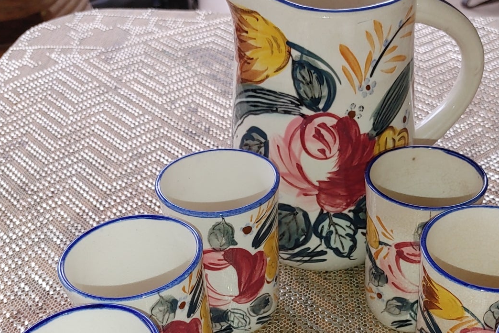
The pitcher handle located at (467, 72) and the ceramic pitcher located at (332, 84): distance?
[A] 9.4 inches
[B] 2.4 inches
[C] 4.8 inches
[C] 4.8 inches
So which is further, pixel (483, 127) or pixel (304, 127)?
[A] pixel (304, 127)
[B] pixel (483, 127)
[B] pixel (483, 127)
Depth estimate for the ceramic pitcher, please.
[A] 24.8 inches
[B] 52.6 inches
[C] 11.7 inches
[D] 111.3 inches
[A] 24.8 inches
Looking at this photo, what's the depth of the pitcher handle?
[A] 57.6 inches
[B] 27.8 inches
[B] 27.8 inches
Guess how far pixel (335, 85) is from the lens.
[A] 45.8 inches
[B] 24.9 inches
[B] 24.9 inches
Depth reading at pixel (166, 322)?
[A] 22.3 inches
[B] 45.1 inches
[A] 22.3 inches
